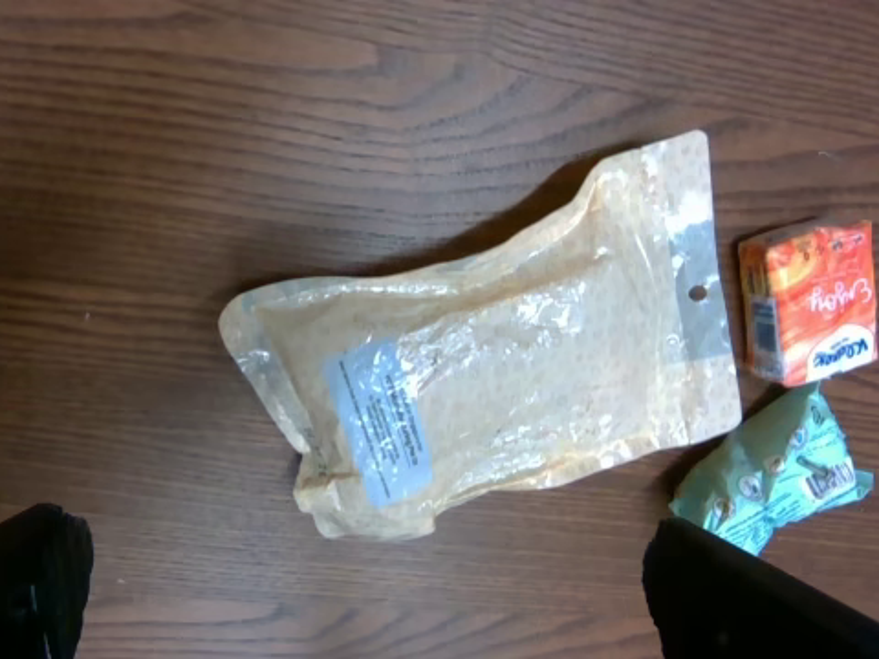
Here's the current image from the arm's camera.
> Which direction and how far sideways to align the fingertips with the teal packet at x=781, y=475, in cm? Roughly is fine.
right 21 centimetres
> What is the fingertip distance to the small orange packet at x=808, y=271, in cm? Roughly is fine.
approximately 29 centimetres
> Question for the scene: gripper goes 8 centimetres ahead in its facing direction — is the teal packet at x=781, y=475 still beyond it? Answer yes or no.
yes
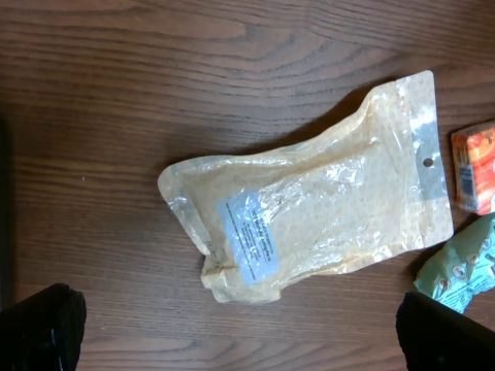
> Which direction and how far sideways to align the fingertips with the teal packet at x=473, y=266, in cm? Roughly is fine.
right 21 centimetres
> What is the fingertip distance to the small orange packet at x=489, y=144, in cm? Roughly is fine.
approximately 29 centimetres
> Question for the scene: gripper goes 7.6 centimetres ahead in its facing direction — is the teal packet at x=473, y=266 still beyond it? Answer yes or no.
yes
